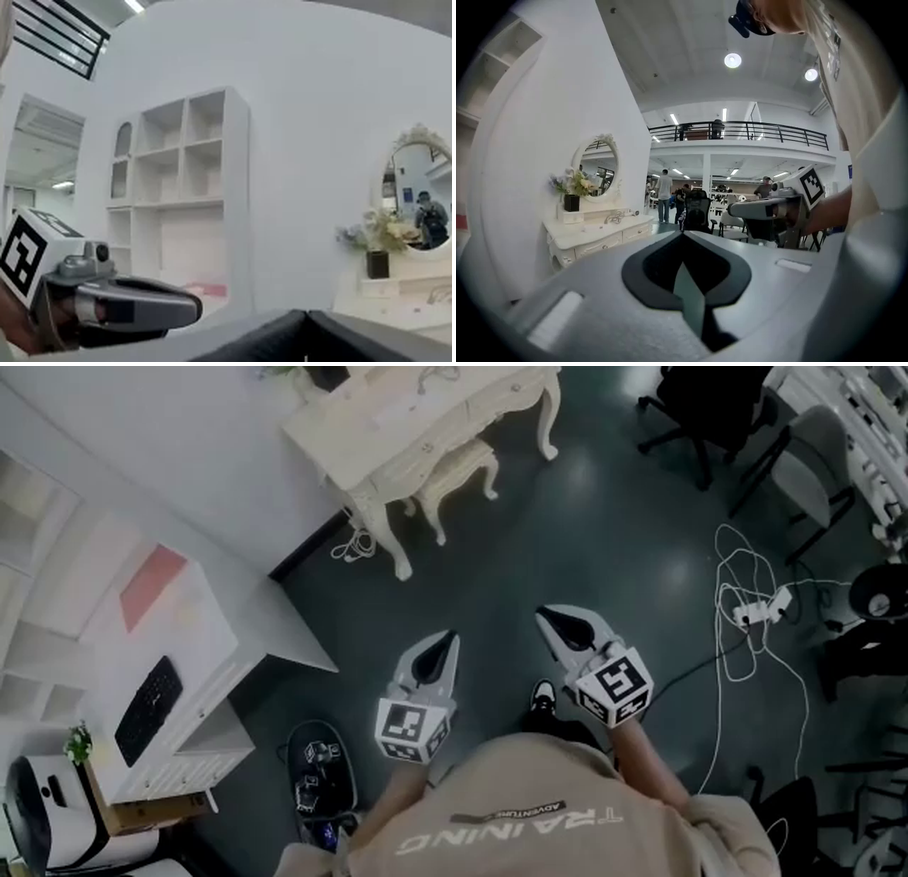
How far do you reckon the point at (308, 50) is from the point at (254, 196) in metres? Number only.
Answer: 1.06
Quick one: depth of the point at (160, 89) in metres? Number only.
Answer: 2.03
For the point at (212, 343) and the point at (359, 52), which is farther from the camera?
Answer: point at (359, 52)
So which is further, the point at (308, 50) or the point at (431, 17)?
Answer: point at (431, 17)
